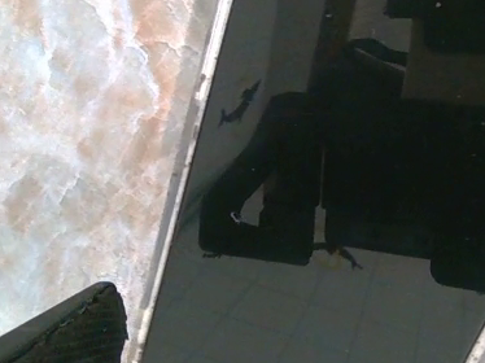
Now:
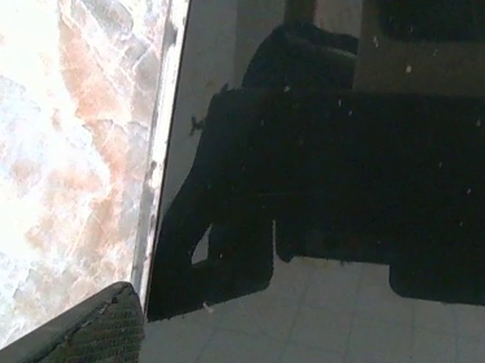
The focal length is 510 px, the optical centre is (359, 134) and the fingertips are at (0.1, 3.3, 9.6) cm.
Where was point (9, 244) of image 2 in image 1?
[62, 153]
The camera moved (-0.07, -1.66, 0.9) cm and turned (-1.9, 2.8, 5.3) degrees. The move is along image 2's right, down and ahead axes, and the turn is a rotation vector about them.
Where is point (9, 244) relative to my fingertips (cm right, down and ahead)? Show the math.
Match in image 1: (62, 153)
Lens distortion: small
Corrected for the turn = (62, 153) rotated by (1.9, -2.8, -5.3) degrees = (31, 166)
Parallax in y = 166 - 244 = -78 px
Pixels from centre = 166 - 134 = 32 px
Depth = (focal length * move down - pixels from centre * move ahead) / parallax = (510 * (-1.66) - 32 * 0.9) / (-78) = (-846.6 - 28.8) / (-78) = -875.4 / (-78) = 11.2 cm
Right of the camera = (x - centre x) * depth / focal length = (9 - 359) * 11.2 / 510 = -7.7 cm
Down from the camera = (y - centre y) * depth / focal length = (244 - 134) * 11.2 / 510 = 2.4 cm
From the fingertips = (right, down, depth) - fingertips = (-7.7, 2.4, 11.2) - (0.1, 3.3, 9.6) = (-7.8, -0.9, 1.6) cm
Between the fingers? no
